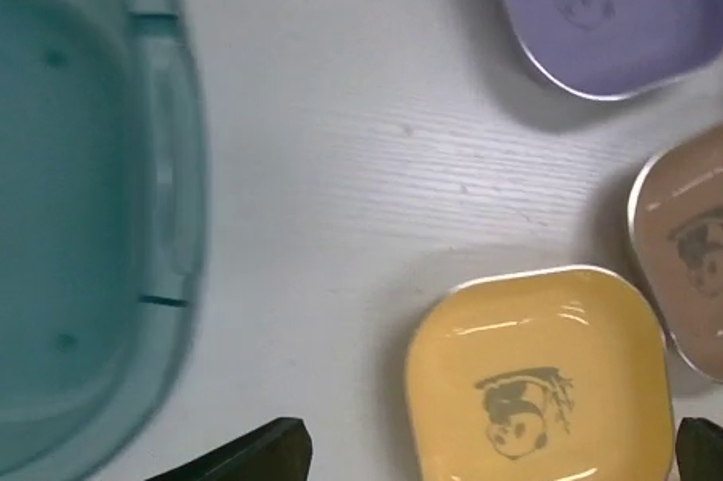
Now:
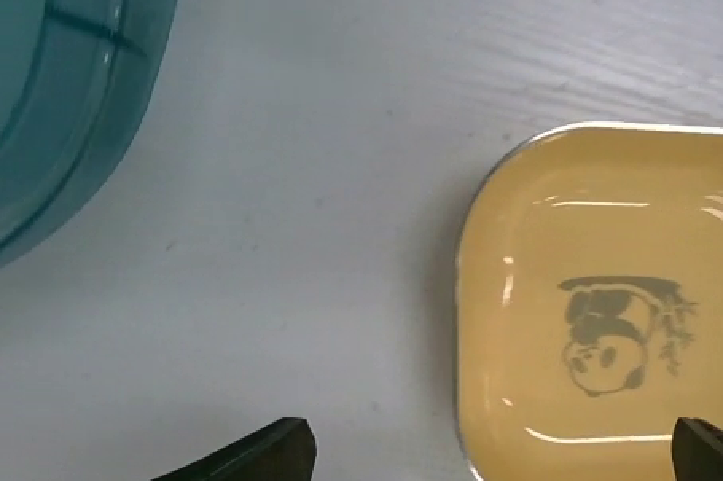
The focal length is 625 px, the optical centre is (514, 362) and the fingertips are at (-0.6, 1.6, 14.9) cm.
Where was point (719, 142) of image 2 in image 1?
[564, 275]
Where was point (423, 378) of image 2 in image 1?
[392, 473]
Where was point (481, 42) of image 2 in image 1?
[391, 231]
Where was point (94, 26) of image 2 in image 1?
[168, 300]
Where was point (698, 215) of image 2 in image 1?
[559, 320]
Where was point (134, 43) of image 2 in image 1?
[187, 301]
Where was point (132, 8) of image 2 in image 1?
[185, 281]
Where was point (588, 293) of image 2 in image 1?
[496, 388]
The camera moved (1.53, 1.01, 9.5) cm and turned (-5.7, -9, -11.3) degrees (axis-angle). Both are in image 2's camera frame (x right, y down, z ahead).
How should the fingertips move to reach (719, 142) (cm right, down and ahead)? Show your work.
Same point in image 1: (564, 275)
Lens distortion: small
Corrected for the turn = (564, 275) rotated by (5.7, 9, 11.3) degrees = (690, 230)
Shift in y = 230 - 142 = 88 px
Pixels from centre = 230 - 362 = -132 px
Depth = (focal length * move down - pixels from centre * move ahead) / shift = (625 * 1.01 - (-132) * 9.5) / 88 = (631.25 - (-1254)) / 88 = 1885.25 / 88 = 21.4 cm
Right of the camera = (x - centre x) * depth / focal length = (719 - 514) * 21.4 / 625 = 7.0 cm
Down from the camera = (y - centre y) * depth / focal length = (142 - 362) * 21.4 / 625 = -7.5 cm
Offset = (right, down, depth) - fingertips = (7.0, -7.5, 21.4) - (-0.6, 1.6, 14.9) = (7.6, -9.1, 6.5) cm
Between the fingers? no
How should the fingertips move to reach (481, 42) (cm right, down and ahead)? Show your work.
Same point in image 1: (391, 231)
Lens distortion: small
Corrected for the turn = (391, 231) rotated by (5.7, 9, 11.3) degrees = (523, 155)
Shift in y = 155 - 42 = 113 px
Pixels from centre = 155 - 362 = -207 px
Depth = (focal length * move down - pixels from centre * move ahead) / shift = (625 * 1.01 - (-207) * 9.5) / 113 = (631.25 - (-1966.5)) / 113 = 2597.75 / 113 = 23.0 cm
Right of the camera = (x - centre x) * depth / focal length = (481 - 514) * 23.0 / 625 = -1.2 cm
Down from the camera = (y - centre y) * depth / focal length = (42 - 362) * 23.0 / 625 = -11.8 cm
Offset = (right, down, depth) - fingertips = (-1.2, -11.8, 23.0) - (-0.6, 1.6, 14.9) = (-0.6, -13.4, 8.1) cm
Between the fingers? no
